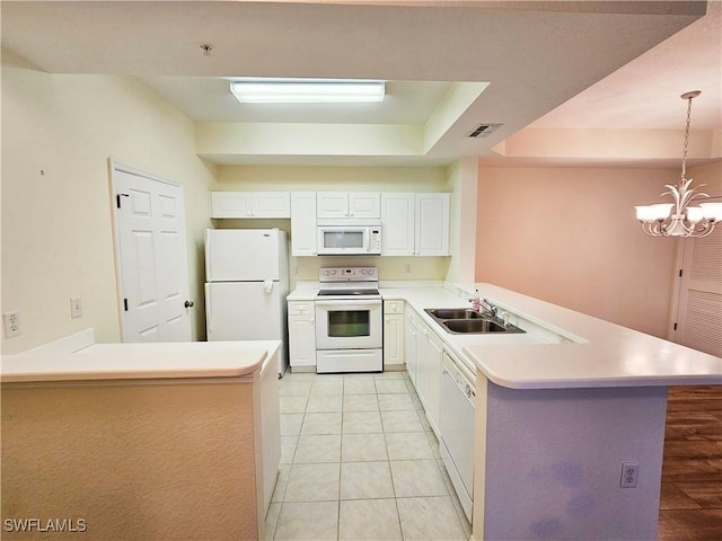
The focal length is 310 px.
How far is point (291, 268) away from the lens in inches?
155

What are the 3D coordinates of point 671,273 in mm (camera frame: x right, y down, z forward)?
(4237, 38, 4246)

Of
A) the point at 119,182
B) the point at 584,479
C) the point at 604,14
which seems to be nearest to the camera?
the point at 604,14

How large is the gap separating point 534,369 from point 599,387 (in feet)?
0.82

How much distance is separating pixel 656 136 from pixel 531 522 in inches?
163

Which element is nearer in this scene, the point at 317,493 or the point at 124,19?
the point at 124,19

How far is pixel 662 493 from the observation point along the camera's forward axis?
1.87 metres

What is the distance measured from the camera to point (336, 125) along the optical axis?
3.21 meters

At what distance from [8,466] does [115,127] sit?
190 centimetres

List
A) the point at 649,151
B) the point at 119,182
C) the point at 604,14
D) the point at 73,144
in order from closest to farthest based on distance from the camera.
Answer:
the point at 604,14 → the point at 73,144 → the point at 119,182 → the point at 649,151

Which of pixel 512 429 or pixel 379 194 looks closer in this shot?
pixel 512 429

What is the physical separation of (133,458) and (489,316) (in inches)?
94.6

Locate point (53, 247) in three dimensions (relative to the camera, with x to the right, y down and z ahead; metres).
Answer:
(-1.55, -0.12, 1.57)

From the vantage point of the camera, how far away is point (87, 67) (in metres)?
1.51

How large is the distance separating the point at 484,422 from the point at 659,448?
2.53ft

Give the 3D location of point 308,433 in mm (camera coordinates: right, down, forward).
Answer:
(-409, 1271, 2428)

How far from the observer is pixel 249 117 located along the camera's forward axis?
3068 millimetres

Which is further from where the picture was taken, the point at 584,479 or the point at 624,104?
the point at 624,104

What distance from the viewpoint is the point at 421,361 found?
2693 mm

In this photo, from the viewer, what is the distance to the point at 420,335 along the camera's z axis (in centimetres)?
274

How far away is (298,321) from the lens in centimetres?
344

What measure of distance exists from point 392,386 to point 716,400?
9.92ft

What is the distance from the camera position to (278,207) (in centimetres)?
356
